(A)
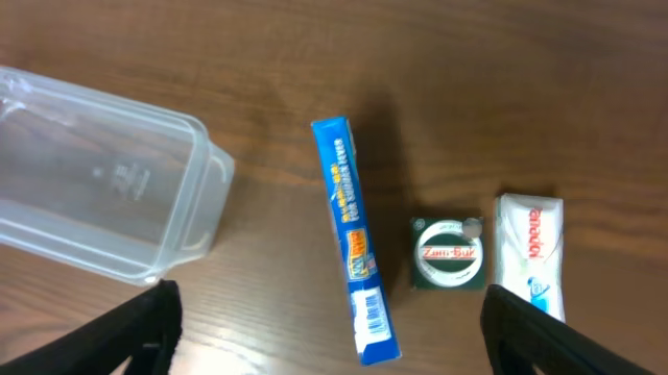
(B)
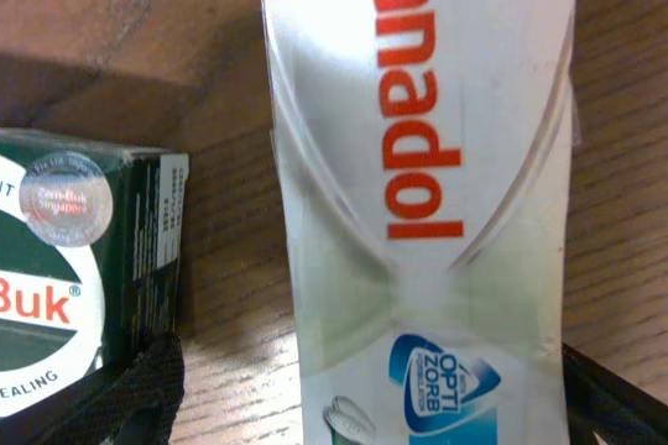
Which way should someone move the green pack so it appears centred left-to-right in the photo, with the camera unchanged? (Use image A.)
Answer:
left
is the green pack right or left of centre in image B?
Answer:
left
